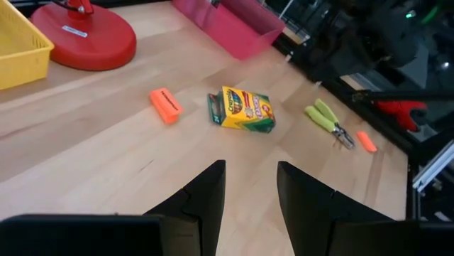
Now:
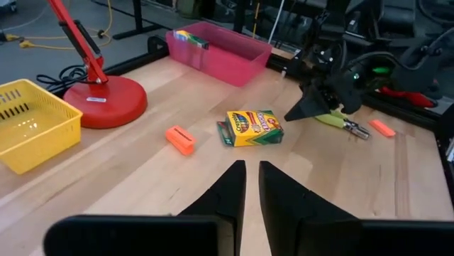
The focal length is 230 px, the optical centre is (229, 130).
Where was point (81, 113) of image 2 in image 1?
[52, 45]
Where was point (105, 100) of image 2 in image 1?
[85, 35]
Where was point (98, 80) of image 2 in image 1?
[81, 9]
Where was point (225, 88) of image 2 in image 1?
[225, 57]
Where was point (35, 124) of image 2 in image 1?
out of view
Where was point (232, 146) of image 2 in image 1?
[219, 124]
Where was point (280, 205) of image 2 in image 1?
on the gripper
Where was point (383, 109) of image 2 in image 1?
[371, 123]
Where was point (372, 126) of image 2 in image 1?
[358, 137]
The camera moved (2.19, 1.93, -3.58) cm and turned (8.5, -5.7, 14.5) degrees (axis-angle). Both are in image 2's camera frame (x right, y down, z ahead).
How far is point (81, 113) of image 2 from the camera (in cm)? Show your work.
Same point in image 1: (52, 45)
Lens distortion: small
With the camera's turn undone = (52, 45) rotated by (-8.5, 5.7, -14.5) degrees = (80, 125)
Parallax in y = 125 − 113 = 12 px
Pixels from centre = 125 − 130 = -5 px
Depth = (focal length × move down − pixels from centre × move ahead) ÷ parallax = (230 × 1.93 − (-5) × (-3.58)) ÷ 12 = (443.9 − 17.9) ÷ 12 = 426 ÷ 12 = 35.5 cm
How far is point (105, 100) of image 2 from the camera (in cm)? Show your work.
Same point in image 1: (85, 35)
Lens distortion: small
With the camera's turn undone = (85, 35) rotated by (-8.5, 5.7, -14.5) degrees = (106, 109)
Parallax in y = 109 − 100 = 9 px, too small to triangulate
Depth by eye ≈ 42.7 cm
